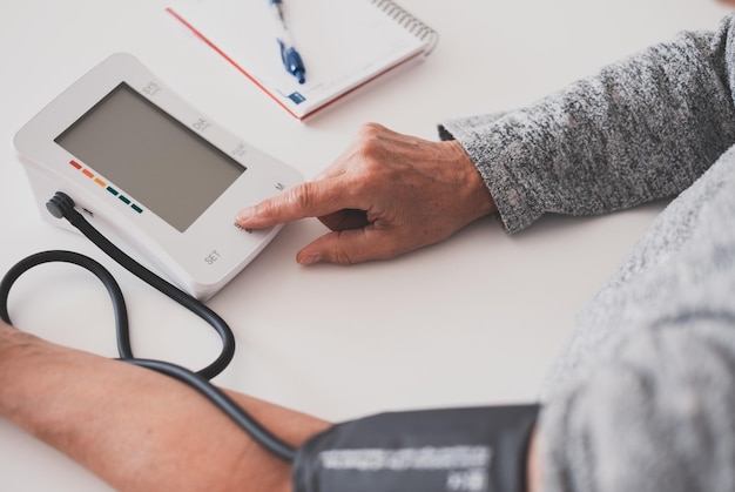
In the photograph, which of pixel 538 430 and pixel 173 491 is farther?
pixel 173 491

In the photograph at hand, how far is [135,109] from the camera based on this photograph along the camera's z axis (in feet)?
2.55

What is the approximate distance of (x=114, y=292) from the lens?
718mm

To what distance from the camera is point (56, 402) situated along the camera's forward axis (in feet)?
2.07

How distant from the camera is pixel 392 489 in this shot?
48 centimetres

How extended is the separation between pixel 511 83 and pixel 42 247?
0.52m

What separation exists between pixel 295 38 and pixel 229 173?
8.2 inches

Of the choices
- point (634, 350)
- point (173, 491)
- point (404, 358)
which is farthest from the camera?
point (404, 358)

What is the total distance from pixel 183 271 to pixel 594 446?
43cm

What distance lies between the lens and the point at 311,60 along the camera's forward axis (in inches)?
34.9

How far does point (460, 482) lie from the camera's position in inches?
17.9

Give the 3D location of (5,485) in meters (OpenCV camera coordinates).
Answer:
(-0.28, 0.18, 0.62)

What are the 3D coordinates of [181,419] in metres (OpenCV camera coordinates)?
(-0.14, 0.13, 0.61)

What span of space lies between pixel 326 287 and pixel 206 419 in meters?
0.19

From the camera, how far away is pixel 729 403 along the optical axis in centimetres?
37

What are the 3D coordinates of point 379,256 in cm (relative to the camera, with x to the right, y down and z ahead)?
(1, 1, 76)

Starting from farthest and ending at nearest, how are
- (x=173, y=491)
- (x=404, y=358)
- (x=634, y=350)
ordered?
(x=404, y=358) > (x=173, y=491) > (x=634, y=350)

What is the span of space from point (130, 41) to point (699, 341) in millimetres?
730

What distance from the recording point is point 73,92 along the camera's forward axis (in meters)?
0.76

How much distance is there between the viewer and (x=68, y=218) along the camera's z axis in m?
0.74

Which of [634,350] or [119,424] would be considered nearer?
[634,350]

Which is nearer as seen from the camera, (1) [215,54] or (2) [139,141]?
(2) [139,141]

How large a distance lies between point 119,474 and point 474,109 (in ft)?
1.72
